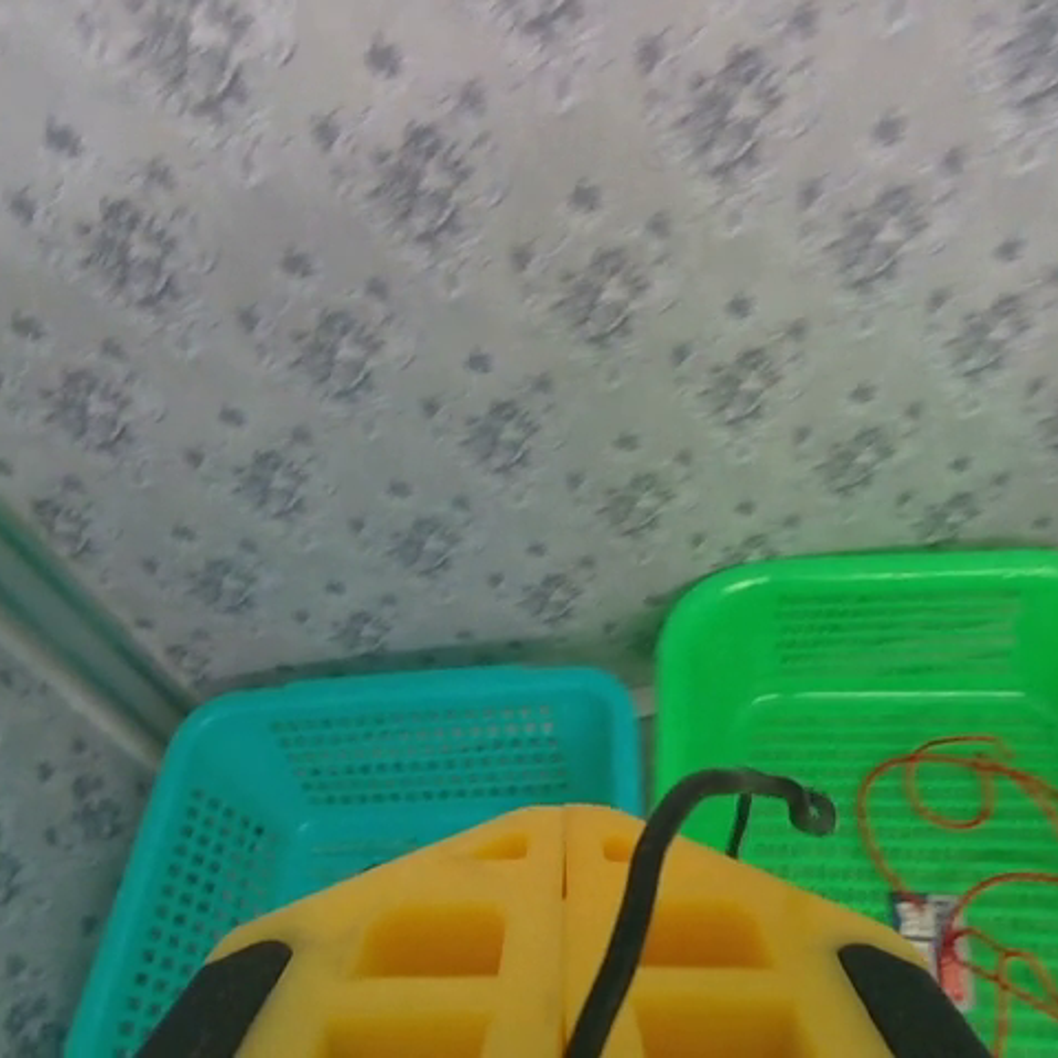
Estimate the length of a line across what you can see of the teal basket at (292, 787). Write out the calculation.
Actual size ≈ 27.0 cm
Opposite edges: (116, 904), (601, 672)
Apparent size = √((601 − 116)² + (904 − 672)²) = 538 px
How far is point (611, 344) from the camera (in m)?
0.383
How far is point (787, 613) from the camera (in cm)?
50.3
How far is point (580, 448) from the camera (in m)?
0.426
